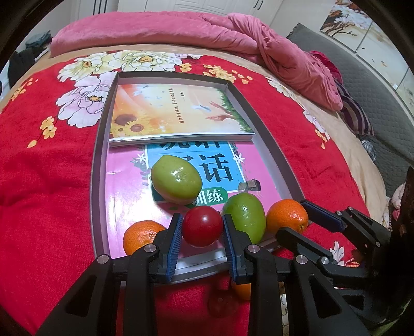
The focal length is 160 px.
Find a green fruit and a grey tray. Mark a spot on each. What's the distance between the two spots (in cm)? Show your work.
Green fruit: at (176, 179), depth: about 13.3 cm
Grey tray: at (99, 144), depth: about 13.8 cm
Gap across the image: about 9.2 cm
Depth gap = 13.8 - 13.3 = 0.5 cm
Distance = sqrt(gap across the image^2 + depth gap^2) = sqrt(9.2^2 + 0.5^2) = 9.2 cm
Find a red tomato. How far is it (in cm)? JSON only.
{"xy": [202, 225], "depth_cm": 10.3}
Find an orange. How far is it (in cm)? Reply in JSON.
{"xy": [141, 234], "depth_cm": 10.3}
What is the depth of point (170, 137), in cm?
18.3
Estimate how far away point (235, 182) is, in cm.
19.1
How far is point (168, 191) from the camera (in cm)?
13.2
